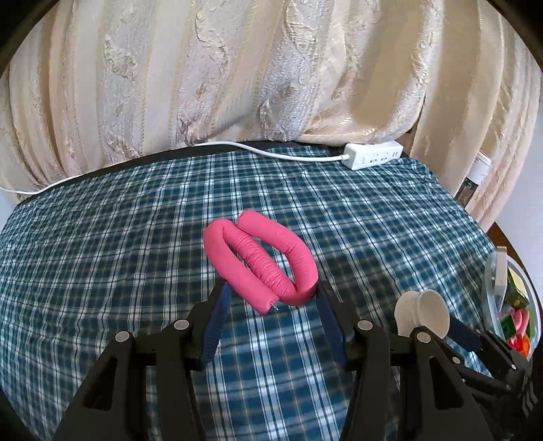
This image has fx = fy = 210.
the pink cloth seen at [261, 284] span across (centimetres): 5.0
Euclidean distance the white power strip seen at [362, 155] to the blue plaid cloth seen at [106, 254] (centimetres): 43.5
